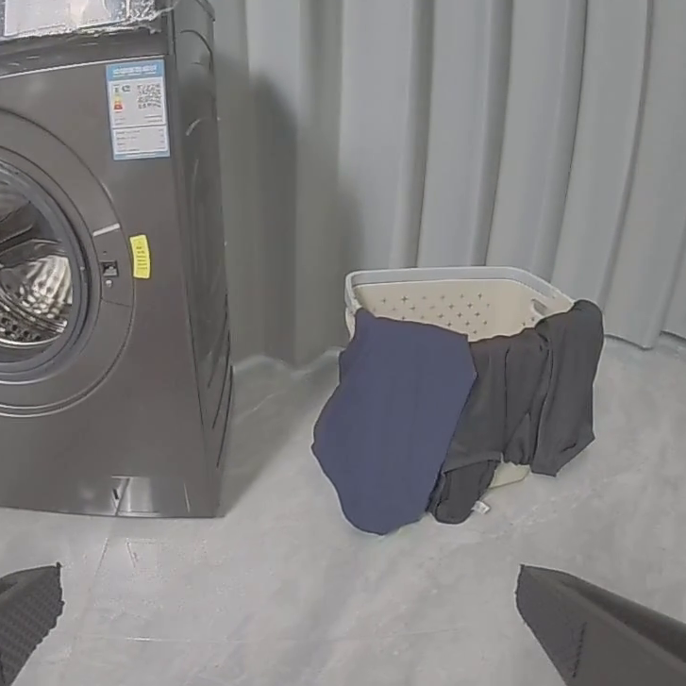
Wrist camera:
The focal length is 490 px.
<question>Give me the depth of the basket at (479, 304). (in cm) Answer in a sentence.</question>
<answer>The estimated depth of the basket at (479, 304) from the camera is 94.1 centimeters.</answer>
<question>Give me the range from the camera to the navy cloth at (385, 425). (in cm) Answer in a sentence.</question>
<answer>From the viewpoint of this photo, the navy cloth at (385, 425) is 69.5 centimeters away.</answer>
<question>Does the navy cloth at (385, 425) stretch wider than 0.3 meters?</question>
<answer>No.</answer>
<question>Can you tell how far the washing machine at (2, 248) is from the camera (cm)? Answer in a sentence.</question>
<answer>The distance from the camera to the washing machine at (2, 248) is 90.4 centimeters.</answer>
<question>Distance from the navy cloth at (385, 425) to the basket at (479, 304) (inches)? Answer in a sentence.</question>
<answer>The straight-line distance between the basket at (479, 304) and the navy cloth at (385, 425) is 15.6 inches.</answer>
